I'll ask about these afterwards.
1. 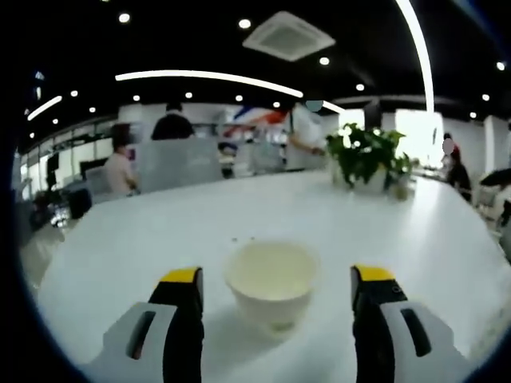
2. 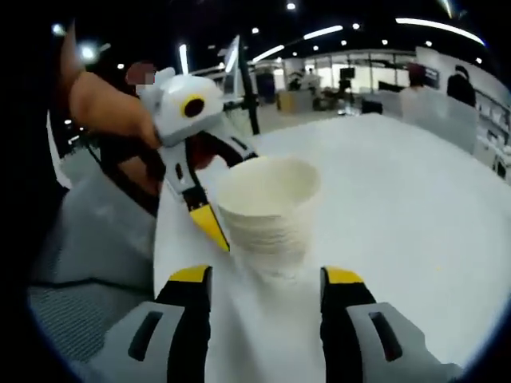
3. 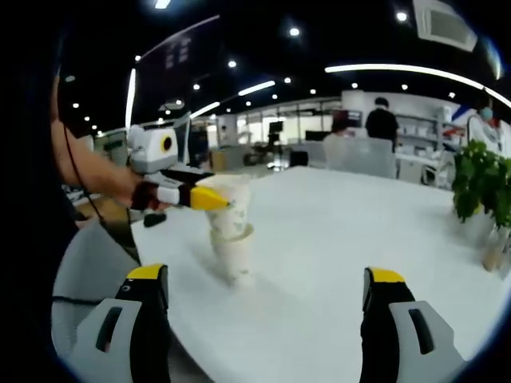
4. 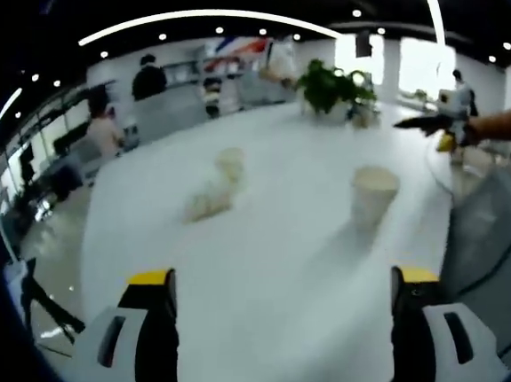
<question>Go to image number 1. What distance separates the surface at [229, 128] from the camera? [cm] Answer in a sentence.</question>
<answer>Relative to the camera, the surface at [229, 128] sits at a depth of 484.8 cm.</answer>
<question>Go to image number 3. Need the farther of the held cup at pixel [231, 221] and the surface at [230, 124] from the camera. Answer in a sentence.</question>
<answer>Ranking the held cup at pixel [231, 221] and the surface at [230, 124] by depth, the farther comes out as the surface at [230, 124].</answer>
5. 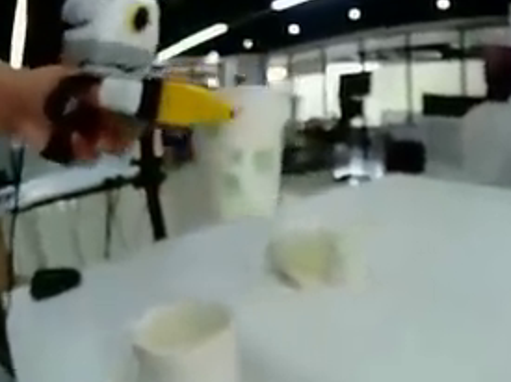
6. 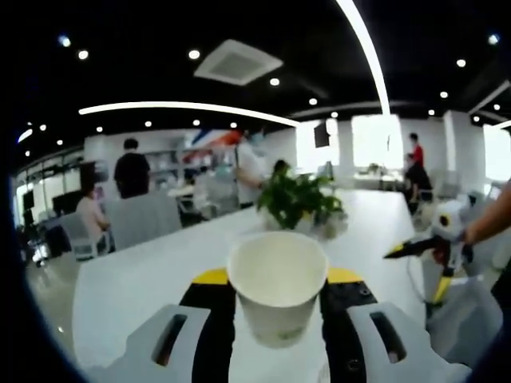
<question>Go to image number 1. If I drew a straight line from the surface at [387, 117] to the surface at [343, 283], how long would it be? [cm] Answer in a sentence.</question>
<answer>The real-world distance between the surface at [387, 117] and the surface at [343, 283] is approximately 584.2 cm.</answer>
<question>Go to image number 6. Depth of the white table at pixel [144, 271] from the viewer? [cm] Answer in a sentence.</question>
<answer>The white table at pixel [144, 271] has a depth from the camera of 48.1 cm.</answer>
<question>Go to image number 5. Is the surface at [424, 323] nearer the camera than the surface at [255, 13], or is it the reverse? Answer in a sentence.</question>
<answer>Of the surface at [424, 323] and the surface at [255, 13], the shallower in depth is the surface at [424, 323].</answer>
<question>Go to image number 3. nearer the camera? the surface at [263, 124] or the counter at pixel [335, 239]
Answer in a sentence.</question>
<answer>Of the surface at [263, 124] and the counter at pixel [335, 239], the one in front from the camera's view is the counter at pixel [335, 239].</answer>
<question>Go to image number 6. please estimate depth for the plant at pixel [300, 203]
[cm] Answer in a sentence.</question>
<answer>The z-distance from the camera to the plant at pixel [300, 203] is 69.6 cm.</answer>
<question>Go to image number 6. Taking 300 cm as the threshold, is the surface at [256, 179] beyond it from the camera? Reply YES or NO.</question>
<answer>NO</answer>
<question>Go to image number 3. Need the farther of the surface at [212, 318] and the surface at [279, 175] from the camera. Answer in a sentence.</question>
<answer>When the surface at [212, 318] and the surface at [279, 175] are compared by camera distance, the farther is the surface at [279, 175].</answer>
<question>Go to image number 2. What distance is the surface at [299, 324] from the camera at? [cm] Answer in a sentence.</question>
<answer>The range from the camera to the surface at [299, 324] is 11.6 cm.</answer>
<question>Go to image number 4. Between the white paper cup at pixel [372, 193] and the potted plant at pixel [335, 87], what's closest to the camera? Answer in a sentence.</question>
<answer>Of the two, the white paper cup at pixel [372, 193] and the potted plant at pixel [335, 87], the one nearest the camera is the white paper cup.</answer>
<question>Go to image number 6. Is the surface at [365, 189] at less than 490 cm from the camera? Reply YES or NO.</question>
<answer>YES</answer>
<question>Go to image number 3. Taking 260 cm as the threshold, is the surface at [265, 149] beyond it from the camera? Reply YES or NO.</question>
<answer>YES</answer>
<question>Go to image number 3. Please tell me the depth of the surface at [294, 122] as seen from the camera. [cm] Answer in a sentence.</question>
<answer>Relative to the camera, the surface at [294, 122] sits at a depth of 534.9 cm.</answer>
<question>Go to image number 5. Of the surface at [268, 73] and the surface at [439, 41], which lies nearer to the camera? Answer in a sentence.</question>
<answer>Between the surface at [439, 41] and the surface at [268, 73], the nearer to the camera turns out to be the surface at [439, 41].</answer>
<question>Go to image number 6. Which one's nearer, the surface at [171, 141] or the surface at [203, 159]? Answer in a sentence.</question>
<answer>Weighing the surface at [171, 141] against the surface at [203, 159] for camera distance, the nearer is the surface at [171, 141].</answer>
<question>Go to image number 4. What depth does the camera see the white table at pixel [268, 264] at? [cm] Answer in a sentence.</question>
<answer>In camera coordinates, the white table at pixel [268, 264] has a depth of 25.3 cm.</answer>
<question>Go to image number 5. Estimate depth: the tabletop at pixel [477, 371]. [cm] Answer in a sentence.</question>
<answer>By my estimate, the tabletop at pixel [477, 371] is 27.7 cm from the camera.</answer>
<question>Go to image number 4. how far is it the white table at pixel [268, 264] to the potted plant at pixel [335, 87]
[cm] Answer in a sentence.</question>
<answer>The 3D distance between the white table at pixel [268, 264] and the potted plant at pixel [335, 87] comes to 73.1 cm.</answer>
